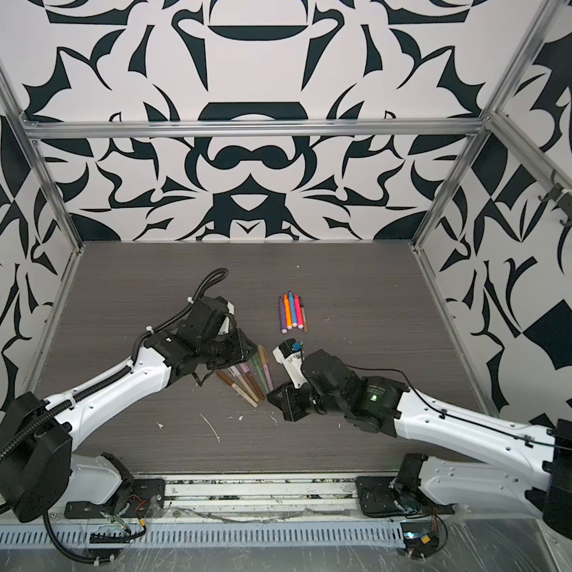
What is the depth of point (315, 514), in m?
0.737
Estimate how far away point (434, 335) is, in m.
1.046
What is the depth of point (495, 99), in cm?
88.5
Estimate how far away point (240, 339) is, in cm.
71.8
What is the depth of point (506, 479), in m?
0.518
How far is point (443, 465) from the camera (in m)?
0.626
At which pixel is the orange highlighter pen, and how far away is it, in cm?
(288, 317), 102.9 cm
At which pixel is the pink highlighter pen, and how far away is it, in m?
(299, 324), 1.018 m
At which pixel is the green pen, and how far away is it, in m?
(307, 304), 1.072 m
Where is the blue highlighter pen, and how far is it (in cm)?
(294, 321), 101.9 cm
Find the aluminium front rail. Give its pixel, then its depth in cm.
(185, 497), 76.4 cm
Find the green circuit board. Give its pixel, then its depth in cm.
(421, 536), 71.8 cm
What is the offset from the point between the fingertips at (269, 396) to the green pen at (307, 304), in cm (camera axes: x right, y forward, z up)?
14.3, 29.7, 17.8
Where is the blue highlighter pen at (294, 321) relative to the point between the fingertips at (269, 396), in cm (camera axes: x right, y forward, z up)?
9.6, 24.5, 13.2
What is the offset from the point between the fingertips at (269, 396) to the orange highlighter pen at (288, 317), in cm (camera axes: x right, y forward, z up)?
8.0, 25.5, 14.4
